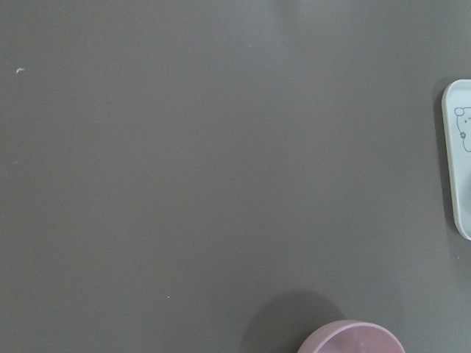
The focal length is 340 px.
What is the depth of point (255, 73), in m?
0.38
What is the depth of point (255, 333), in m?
0.37
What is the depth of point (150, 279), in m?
0.34
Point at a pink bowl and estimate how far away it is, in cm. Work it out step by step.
Pixel: (370, 340)
Opposite edges: (308, 336), (394, 336)
Size in pixels = 394 - 308 = 86 px
True size ≈ 9.6 cm
Depth = focal length × true size / size in pixels = 340 × 9.6 / 86 = 38.0 cm
